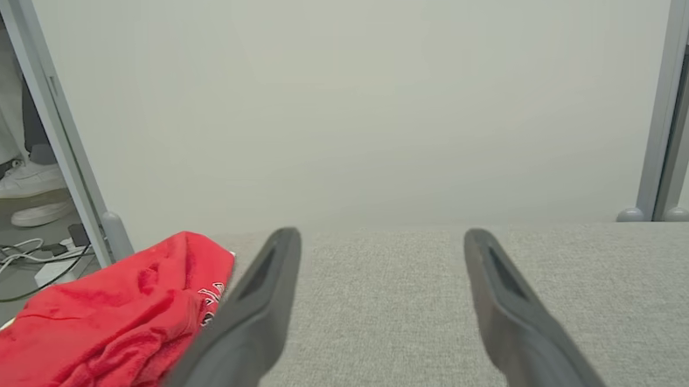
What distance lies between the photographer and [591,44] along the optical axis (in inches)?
22.03

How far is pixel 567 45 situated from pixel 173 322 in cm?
58.4

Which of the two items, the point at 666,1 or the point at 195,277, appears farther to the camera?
the point at 666,1

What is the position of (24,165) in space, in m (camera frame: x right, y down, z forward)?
(-1.061, -0.091, 1.527)

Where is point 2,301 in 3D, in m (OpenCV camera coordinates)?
(-0.838, 0.268, 1.111)

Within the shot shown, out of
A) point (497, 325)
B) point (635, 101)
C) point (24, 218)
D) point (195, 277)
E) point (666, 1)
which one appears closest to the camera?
point (497, 325)

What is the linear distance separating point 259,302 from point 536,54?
616 millimetres

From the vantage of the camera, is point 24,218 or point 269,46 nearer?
point 269,46

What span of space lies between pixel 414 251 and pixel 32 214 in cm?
149.2

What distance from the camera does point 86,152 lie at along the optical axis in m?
0.853

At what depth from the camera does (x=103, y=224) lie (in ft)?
2.991

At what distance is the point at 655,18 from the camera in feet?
1.731

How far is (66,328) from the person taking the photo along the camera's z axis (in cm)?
28.2

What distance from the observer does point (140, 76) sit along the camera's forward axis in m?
0.754

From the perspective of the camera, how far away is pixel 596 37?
55.4 centimetres

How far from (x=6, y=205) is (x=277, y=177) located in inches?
47.50

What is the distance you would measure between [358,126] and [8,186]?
1.289 metres

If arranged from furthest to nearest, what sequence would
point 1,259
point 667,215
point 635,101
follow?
point 1,259, point 667,215, point 635,101

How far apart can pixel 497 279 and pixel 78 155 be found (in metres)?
0.949

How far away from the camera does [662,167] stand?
0.610 metres

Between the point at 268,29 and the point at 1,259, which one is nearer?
the point at 268,29

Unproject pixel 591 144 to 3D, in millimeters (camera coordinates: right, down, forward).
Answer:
(374, -75, 611)

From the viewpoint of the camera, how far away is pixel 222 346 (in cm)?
7.4
